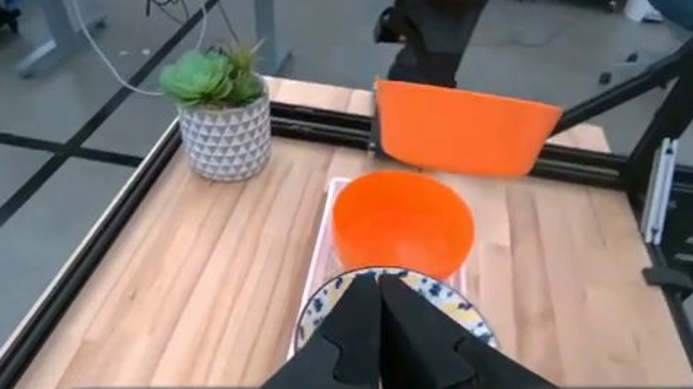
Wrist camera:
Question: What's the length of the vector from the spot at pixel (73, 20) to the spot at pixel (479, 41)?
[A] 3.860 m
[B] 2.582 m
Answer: B

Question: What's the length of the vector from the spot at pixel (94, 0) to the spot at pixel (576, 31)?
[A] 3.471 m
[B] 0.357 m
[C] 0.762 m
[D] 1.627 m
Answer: A

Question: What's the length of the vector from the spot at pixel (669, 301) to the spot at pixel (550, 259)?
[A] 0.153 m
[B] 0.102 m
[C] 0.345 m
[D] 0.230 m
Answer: A

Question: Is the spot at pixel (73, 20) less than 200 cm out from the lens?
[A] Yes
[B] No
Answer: B

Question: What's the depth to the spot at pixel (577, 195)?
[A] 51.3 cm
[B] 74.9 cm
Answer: B

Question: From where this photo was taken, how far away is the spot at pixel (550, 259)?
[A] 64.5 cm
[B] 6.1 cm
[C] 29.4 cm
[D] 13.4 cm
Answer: A

